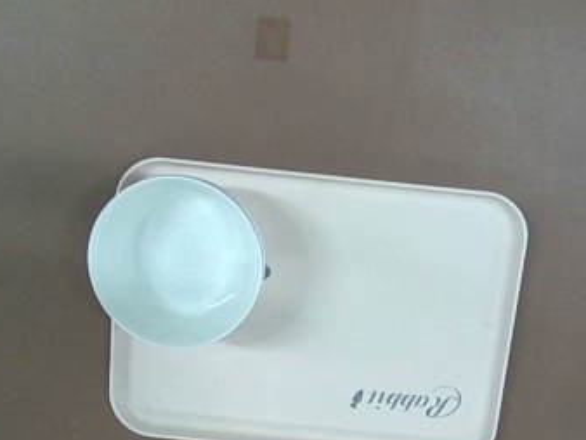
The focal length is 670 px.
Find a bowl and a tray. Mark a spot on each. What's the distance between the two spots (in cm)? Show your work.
Bowl: at (175, 264), depth ≈ 49.7 cm
Tray: at (368, 354), depth ≈ 52.7 cm
Offset in the image plane ≈ 16.0 cm
Depth offset = 52.7 - 49.7 = 3.0 cm
Distance = sqrt(offset in the image plane^2 + depth offset^2) = sqrt(16.0^2 + 3.0^2) = 16.3 cm
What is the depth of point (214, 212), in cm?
48.1
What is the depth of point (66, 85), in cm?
48.7
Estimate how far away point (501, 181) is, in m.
0.50
